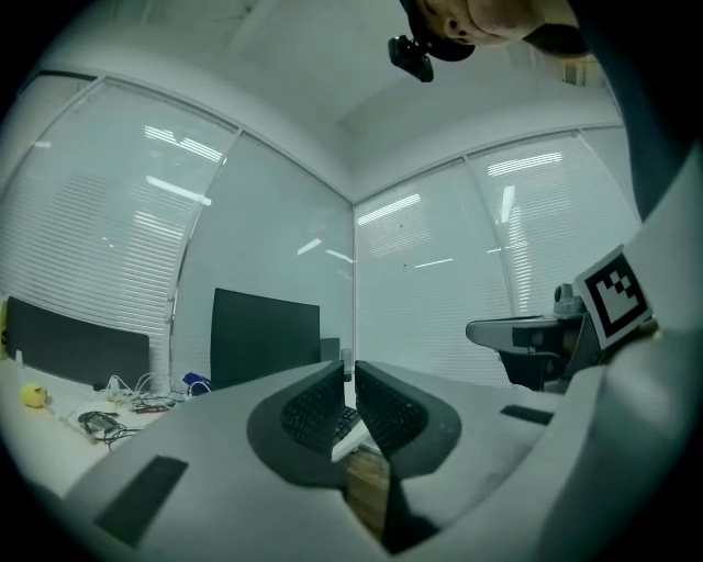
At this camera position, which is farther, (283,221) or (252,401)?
(283,221)

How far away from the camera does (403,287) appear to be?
3.896 feet

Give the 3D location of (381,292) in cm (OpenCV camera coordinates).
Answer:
(24.2, 10.1, 129.4)

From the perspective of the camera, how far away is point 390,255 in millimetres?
1305

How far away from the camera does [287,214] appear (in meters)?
1.063

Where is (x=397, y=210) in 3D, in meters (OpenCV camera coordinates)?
(0.397, -0.603, 1.343)

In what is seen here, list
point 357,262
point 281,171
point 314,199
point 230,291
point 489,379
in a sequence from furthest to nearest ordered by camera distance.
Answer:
point 357,262, point 314,199, point 281,171, point 489,379, point 230,291

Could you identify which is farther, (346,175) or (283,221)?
(346,175)

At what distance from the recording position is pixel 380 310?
1.274 m

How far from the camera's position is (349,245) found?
1528 mm

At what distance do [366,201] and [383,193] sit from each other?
0.204m

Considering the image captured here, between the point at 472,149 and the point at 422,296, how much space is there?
1.287 metres

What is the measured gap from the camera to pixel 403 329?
112.2 centimetres

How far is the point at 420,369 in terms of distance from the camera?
0.984 m

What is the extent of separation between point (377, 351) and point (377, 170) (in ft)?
5.806

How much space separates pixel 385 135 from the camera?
1.610m

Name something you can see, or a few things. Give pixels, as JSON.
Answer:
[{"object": "keyboard", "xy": [348, 418]}]

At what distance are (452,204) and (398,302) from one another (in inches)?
32.85
